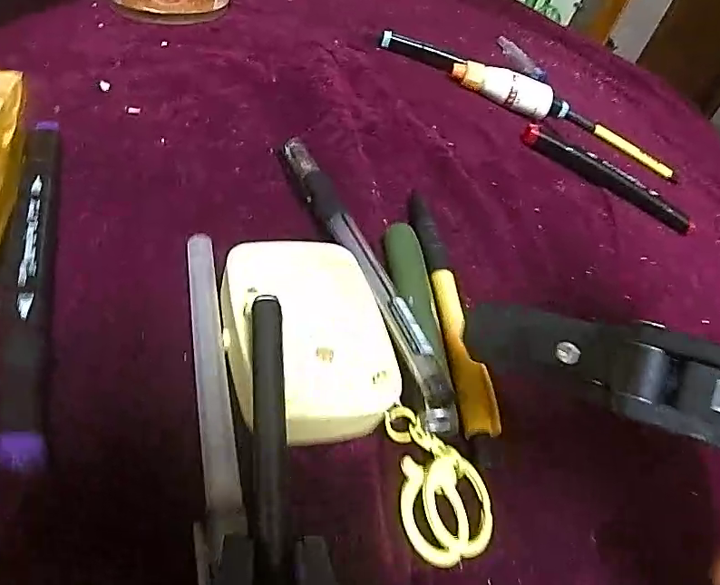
Measured from the camera, the closer of the surface at [335, 47] and the surface at [39, 272] is the surface at [39, 272].
Of the surface at [468, 294] and the surface at [34, 344], the one sitting further away is the surface at [468, 294].
The surface at [550, 461] is at a depth of 7 inches.
As for the surface at [719, 355] and the surface at [708, 572], the farther away is the surface at [708, 572].
Taking depth into account, the surface at [708, 572] and the surface at [34, 344] are 10 inches apart.
